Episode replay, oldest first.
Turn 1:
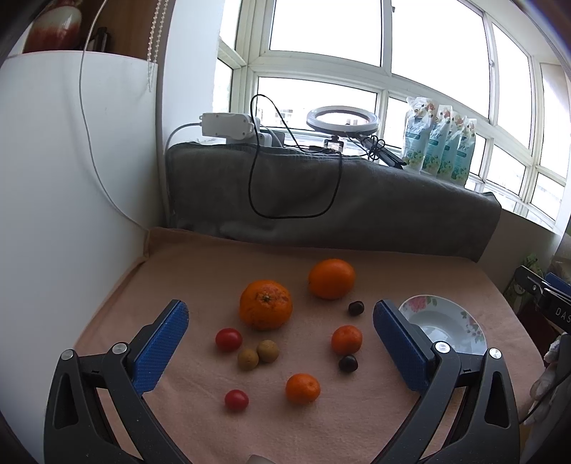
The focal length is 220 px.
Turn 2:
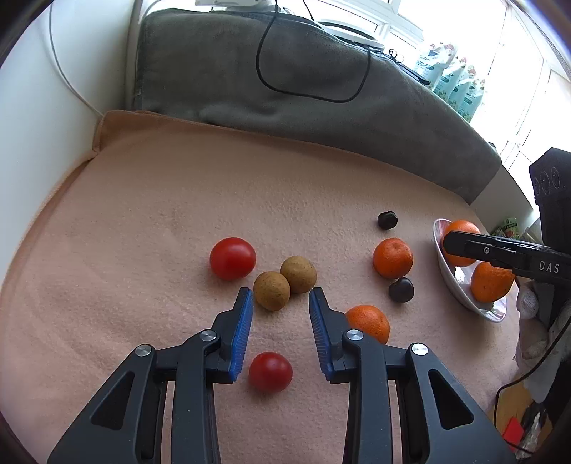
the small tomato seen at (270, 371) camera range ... 10 cm
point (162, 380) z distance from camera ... 6 cm
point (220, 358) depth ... 7 cm
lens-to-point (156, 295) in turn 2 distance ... 13 cm
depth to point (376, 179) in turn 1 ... 37 cm
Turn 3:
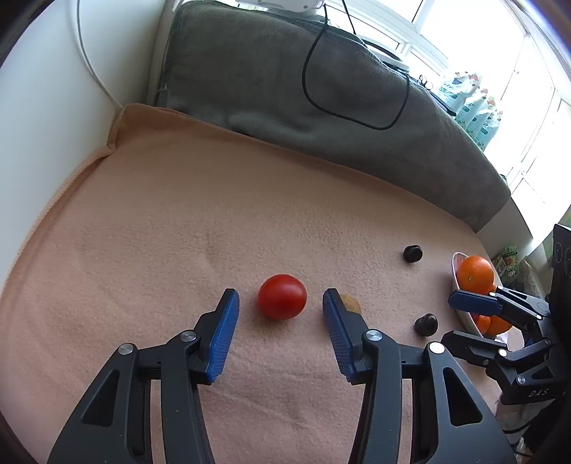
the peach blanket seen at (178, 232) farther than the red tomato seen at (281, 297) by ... 3 cm
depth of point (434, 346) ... 6 cm
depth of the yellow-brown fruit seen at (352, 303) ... 15 cm
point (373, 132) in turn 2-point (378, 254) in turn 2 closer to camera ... point (378, 254) in turn 2
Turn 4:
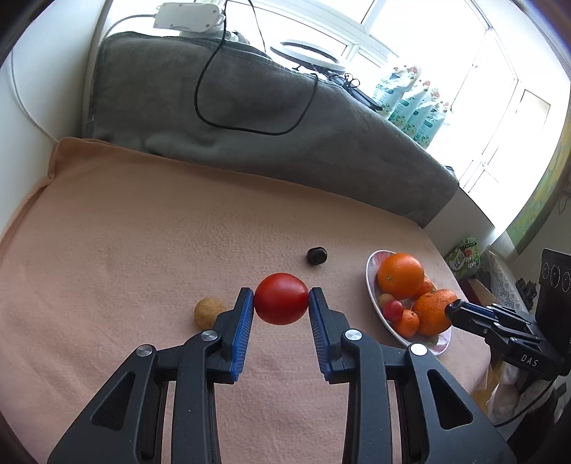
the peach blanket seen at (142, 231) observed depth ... 20 cm
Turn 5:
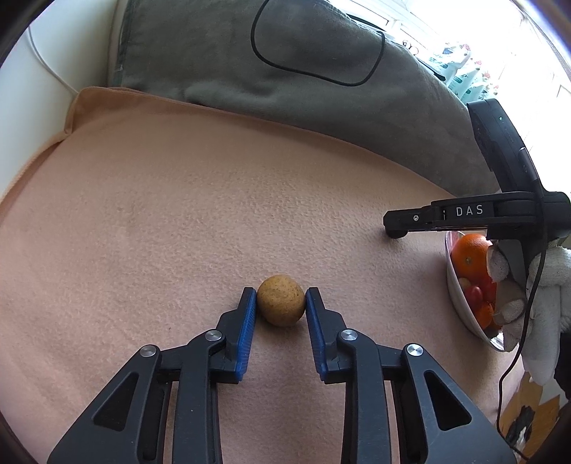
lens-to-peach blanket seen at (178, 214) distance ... 14 cm
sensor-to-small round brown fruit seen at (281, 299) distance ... 11 cm
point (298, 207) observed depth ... 19 cm
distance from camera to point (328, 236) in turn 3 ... 22 cm
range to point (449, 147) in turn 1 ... 48 cm
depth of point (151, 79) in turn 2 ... 22 cm
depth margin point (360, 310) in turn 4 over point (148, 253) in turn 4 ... 6 cm
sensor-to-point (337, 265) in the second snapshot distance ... 20 cm
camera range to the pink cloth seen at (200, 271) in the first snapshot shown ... 37 cm
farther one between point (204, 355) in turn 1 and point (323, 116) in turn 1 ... point (323, 116) in turn 1
